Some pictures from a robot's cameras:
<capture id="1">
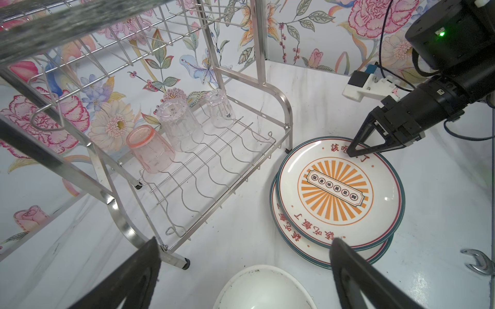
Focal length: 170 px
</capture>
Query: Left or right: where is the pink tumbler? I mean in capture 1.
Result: left
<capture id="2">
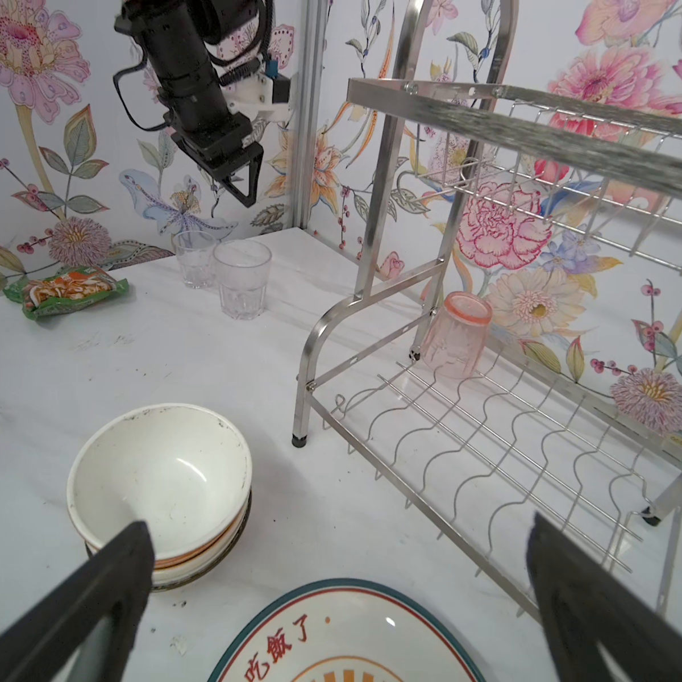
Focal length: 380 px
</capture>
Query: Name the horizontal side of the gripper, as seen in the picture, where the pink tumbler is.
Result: right
